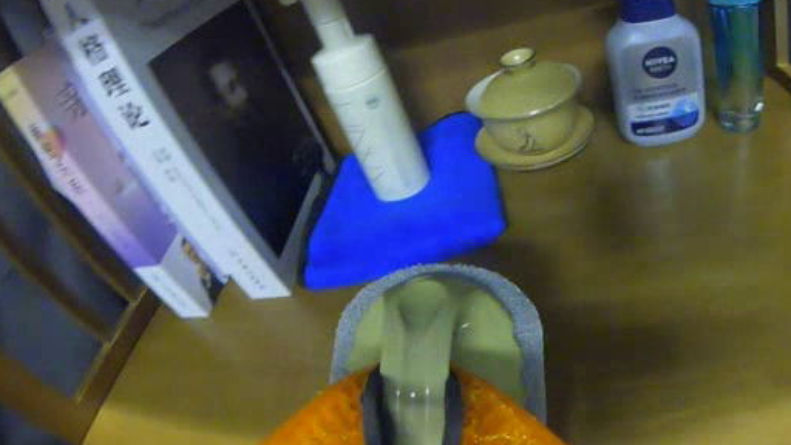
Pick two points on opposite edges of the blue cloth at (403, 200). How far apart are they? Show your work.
True span ≈ 12.7 cm
Opposite edges: (316, 227), (493, 173)
Span in pixels = √((493 - 316)² + (227 - 173)²) = 185 px
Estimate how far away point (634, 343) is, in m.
0.215
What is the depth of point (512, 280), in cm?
27.9
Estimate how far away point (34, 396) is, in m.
0.219
